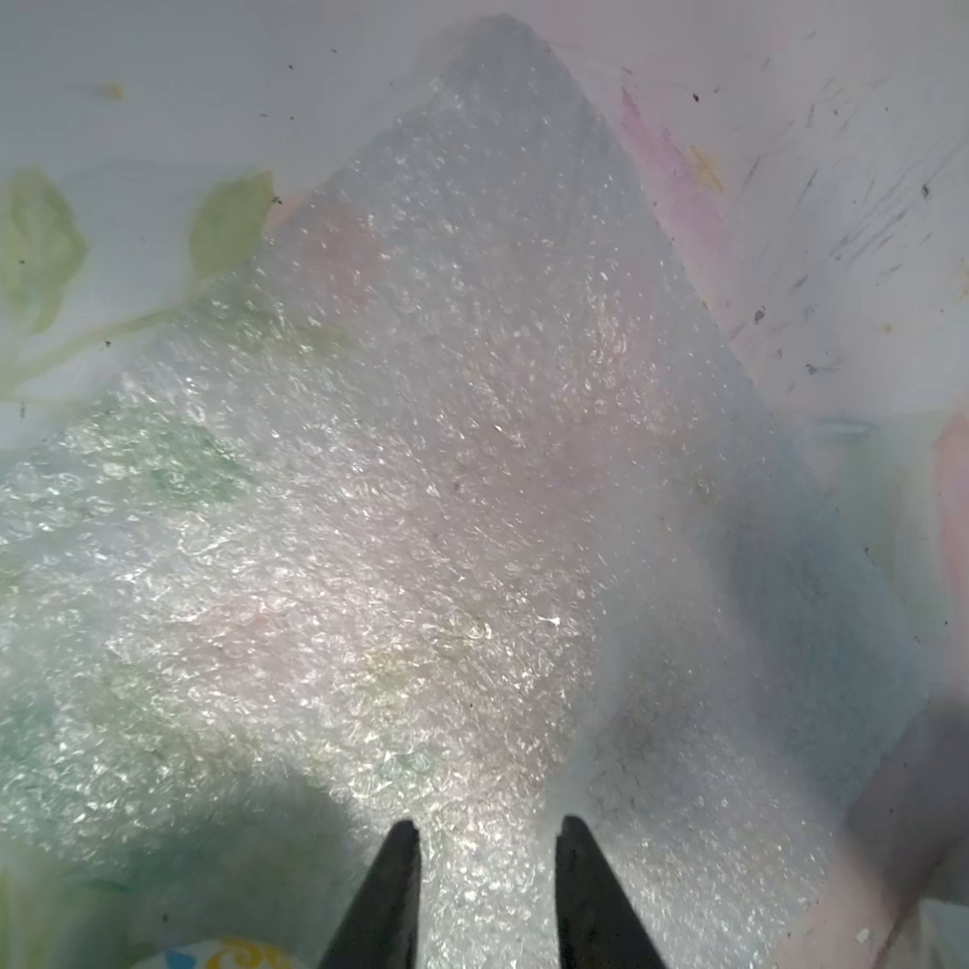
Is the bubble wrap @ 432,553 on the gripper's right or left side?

I'd say left.

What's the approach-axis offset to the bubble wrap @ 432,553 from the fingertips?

118 millimeters along the approach axis.

